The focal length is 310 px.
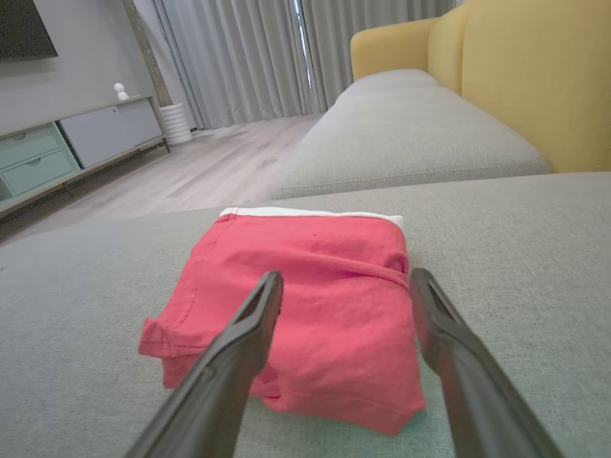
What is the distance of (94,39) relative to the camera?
2.86 m

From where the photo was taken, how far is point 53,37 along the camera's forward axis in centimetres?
252.2

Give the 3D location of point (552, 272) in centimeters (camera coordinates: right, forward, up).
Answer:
(18.0, 20.6, -3.1)

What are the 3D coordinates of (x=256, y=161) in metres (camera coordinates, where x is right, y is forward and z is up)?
(-0.324, 2.228, 0.457)

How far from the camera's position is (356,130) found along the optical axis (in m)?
0.78

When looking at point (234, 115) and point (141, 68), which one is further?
point (234, 115)

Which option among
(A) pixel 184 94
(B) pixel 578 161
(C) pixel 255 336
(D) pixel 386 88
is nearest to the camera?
(C) pixel 255 336

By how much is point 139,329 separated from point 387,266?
0.643 ft

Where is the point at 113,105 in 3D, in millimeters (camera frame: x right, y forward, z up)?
(-1415, 2536, 913)

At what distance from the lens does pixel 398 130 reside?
70.3cm

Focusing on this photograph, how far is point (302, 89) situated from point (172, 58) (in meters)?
1.49

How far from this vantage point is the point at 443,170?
54.6cm

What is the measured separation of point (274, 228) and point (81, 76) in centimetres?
326.3

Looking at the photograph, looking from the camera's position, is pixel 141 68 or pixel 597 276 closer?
pixel 597 276

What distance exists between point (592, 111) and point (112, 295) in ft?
2.28

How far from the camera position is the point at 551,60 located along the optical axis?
56.5 cm

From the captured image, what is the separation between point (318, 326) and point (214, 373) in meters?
0.10

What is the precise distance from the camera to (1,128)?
2152 millimetres

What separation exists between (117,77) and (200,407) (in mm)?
3693

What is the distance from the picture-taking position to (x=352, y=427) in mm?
151

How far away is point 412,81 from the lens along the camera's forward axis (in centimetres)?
161.7

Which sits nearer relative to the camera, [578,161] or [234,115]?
[578,161]

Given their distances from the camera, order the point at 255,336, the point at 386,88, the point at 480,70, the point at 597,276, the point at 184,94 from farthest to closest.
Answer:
the point at 184,94 → the point at 386,88 → the point at 480,70 → the point at 597,276 → the point at 255,336
